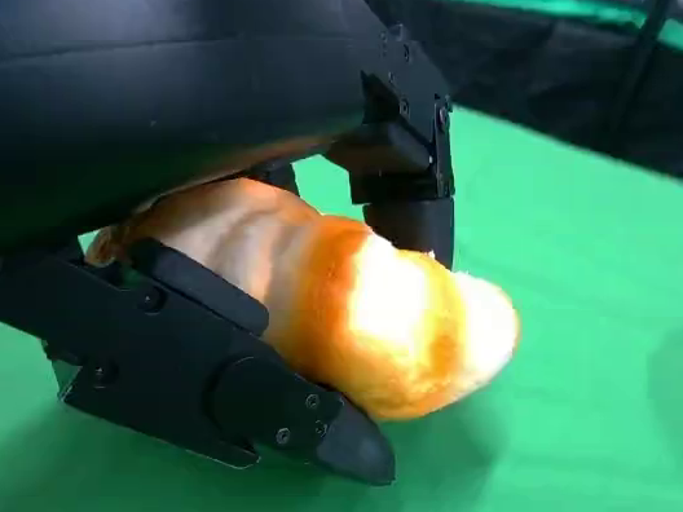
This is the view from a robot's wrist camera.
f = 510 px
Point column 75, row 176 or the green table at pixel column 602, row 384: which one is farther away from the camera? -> I think the green table at pixel column 602, row 384.
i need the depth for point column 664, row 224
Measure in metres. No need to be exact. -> About 0.34 m from the camera.
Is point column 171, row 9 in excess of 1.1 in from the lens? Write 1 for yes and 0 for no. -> 1
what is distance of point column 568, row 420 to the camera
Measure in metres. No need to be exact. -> Approximately 0.17 m.
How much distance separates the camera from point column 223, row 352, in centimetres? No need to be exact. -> The camera is 9 cm from point column 223, row 352.
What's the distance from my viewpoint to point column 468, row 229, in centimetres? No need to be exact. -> Roughly 29 cm.
